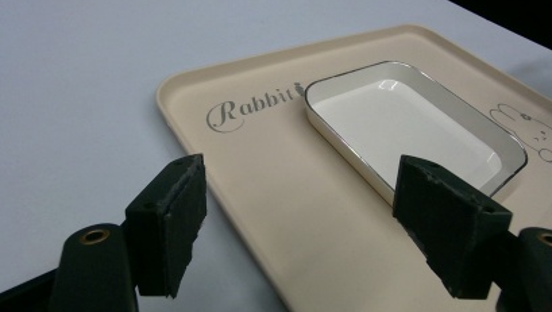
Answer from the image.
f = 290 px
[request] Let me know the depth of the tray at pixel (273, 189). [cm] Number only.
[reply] 20.0
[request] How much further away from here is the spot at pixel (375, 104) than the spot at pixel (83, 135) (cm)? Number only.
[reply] 7.6
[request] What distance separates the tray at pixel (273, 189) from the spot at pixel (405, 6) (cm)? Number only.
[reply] 45.7
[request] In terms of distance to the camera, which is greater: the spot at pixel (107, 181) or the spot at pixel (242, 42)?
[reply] spot at pixel (242, 42)
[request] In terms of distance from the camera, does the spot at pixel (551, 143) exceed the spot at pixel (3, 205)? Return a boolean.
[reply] true
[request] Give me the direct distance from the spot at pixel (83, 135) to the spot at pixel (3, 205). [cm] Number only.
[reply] 6.2
